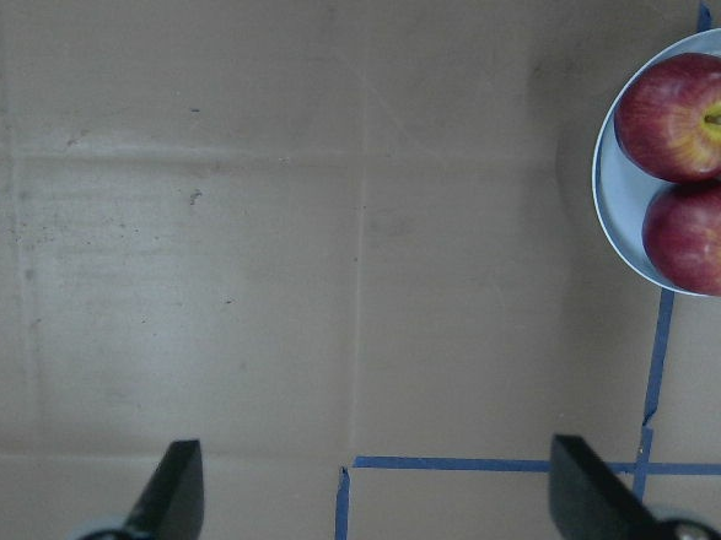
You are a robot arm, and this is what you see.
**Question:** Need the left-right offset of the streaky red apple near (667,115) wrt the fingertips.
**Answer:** My estimate is 181 mm right.

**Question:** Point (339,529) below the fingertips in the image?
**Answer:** Yes.

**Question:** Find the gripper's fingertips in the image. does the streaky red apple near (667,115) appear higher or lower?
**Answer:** In the image, the streaky red apple near (667,115) appears higher than the gripper's fingertips.

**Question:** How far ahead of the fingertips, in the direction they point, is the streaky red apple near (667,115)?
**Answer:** Estimated 183 mm.

